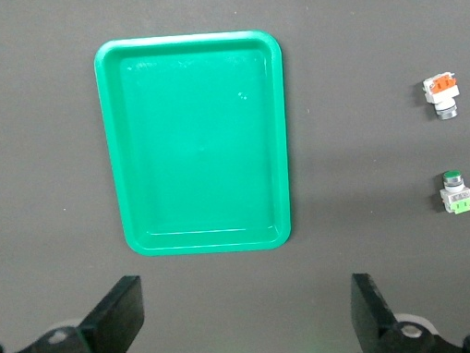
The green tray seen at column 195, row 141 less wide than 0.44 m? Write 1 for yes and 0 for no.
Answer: 1
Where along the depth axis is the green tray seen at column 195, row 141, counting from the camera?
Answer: It's 55.4 cm away.
